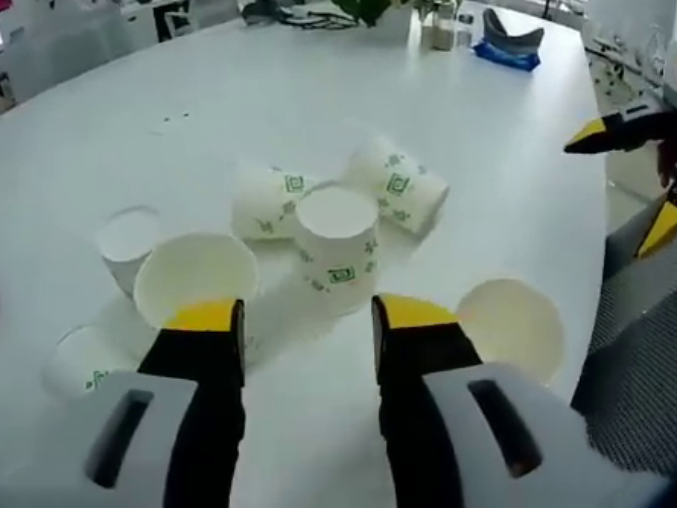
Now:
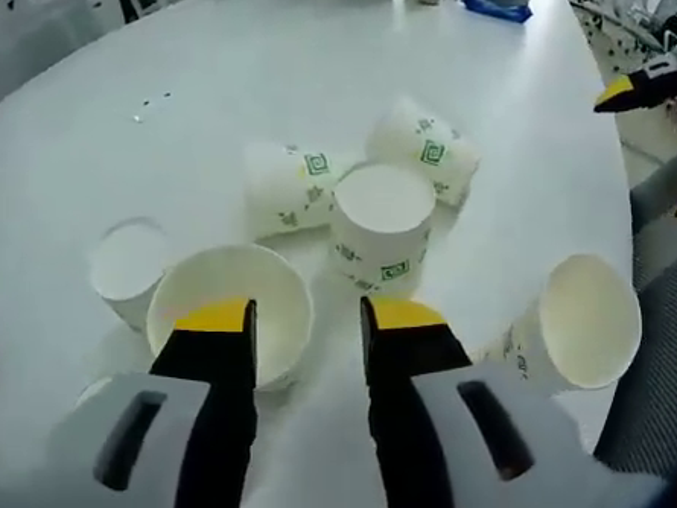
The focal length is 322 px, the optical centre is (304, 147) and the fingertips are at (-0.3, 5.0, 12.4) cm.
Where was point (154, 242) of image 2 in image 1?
[152, 223]
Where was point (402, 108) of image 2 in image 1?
[377, 144]
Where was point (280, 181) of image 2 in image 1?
[262, 194]
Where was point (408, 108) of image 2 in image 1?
[383, 144]
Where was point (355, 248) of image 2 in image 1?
[309, 252]
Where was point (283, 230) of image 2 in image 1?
[263, 236]
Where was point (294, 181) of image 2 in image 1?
[273, 196]
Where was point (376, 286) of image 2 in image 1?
[326, 288]
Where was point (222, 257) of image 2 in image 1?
[202, 242]
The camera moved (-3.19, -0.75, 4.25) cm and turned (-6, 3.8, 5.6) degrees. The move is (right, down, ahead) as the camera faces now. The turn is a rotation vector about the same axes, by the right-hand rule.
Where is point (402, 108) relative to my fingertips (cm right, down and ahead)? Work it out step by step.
Match in image 1: (377, 144)
Lens distortion: small
Corrected for the turn = (377, 144) rotated by (6, -3.8, -5.6) degrees = (353, 104)
Shift in x = 353 - 402 = -49 px
Pixels from centre = 353 - 304 = 49 px
Depth = (focal length * move right - pixels from centre * move ahead) / shift = (322 * (-3.19) - 49 * 4.25) / (-49) = (-1027.18 - 208.25) / (-49) = -1235.43 / (-49) = 25.2 cm
Right of the camera ≈ 7.9 cm
Down from the camera ≈ -3.1 cm
Offset = (right, down, depth) - fingertips = (7.9, -3.1, 25.2) - (-0.3, 5.0, 12.4) = (8.2, -8.1, 12.8) cm
If I closed now, would that point be between the fingertips? no
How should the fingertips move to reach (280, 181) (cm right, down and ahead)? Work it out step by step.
Match in image 1: (262, 194)
Lens distortion: small
Corrected for the turn = (262, 194) rotated by (6, -3.8, -5.6) degrees = (244, 165)
Shift in x = 244 - 280 = -36 px
Pixels from centre = 244 - 304 = -60 px
Depth = (focal length * move right - pixels from centre * move ahead) / shift = (322 * (-3.19) - (-60) * 4.25) / (-36) = (-1027.18 - (-255)) / (-36) = -772.18 / (-36) = 21.4 cm
Right of the camera = (x - centre x) * depth / focal length = (280 - 304) * 21.4 / 322 = -1.6 cm
Down from the camera = (y - centre y) * depth / focal length = (181 - 147) * 21.4 / 322 = 2.3 cm
Offset = (right, down, depth) - fingertips = (-1.6, 2.3, 21.4) - (-0.3, 5.0, 12.4) = (-1.3, -2.7, 9.0) cm
If I closed now, would that point be between the fingertips? no
